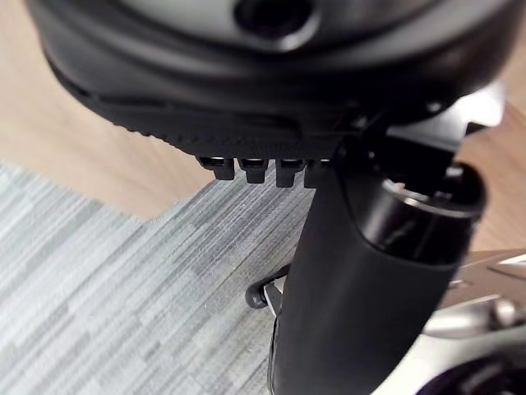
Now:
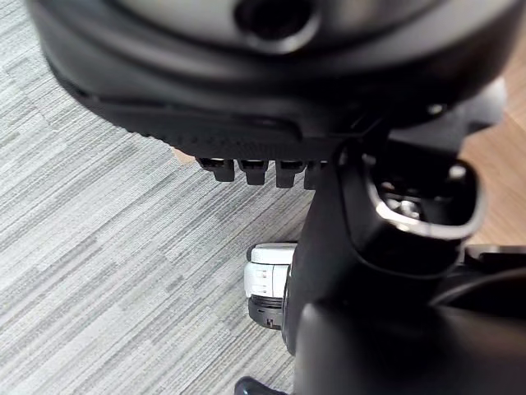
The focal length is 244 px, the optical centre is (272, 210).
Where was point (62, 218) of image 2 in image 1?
[33, 287]
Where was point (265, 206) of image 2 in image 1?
[247, 253]
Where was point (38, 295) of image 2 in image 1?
[17, 371]
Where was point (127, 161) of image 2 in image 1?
[96, 216]
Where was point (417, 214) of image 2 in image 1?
moved
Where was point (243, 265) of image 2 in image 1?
[225, 324]
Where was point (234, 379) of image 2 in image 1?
out of view
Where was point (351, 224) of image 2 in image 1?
on the gripper
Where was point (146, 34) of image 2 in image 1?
on the gripper
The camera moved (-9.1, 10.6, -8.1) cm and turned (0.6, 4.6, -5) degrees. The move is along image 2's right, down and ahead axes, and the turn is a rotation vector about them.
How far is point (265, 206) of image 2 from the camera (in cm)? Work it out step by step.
Match in image 1: (247, 253)
Lens distortion: small
With the camera's turn undone = (247, 253) rotated by (-0.6, -4.6, 5) degrees = (223, 253)
Shift in y = 253 - 206 = 47 px
Pixels from centre = 253 - 210 = 43 px
Depth = (focal length * move down - pixels from centre * move ahead) / shift = (244 * 10.6 - 43 * (-8.1)) / 47 = (2586.4 - (-348.3)) / 47 = 2934.7 / 47 = 62.4 cm
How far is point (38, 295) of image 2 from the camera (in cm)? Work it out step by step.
Match in image 1: (17, 371)
Lens distortion: too large to triangulate
Depth: about 53.3 cm
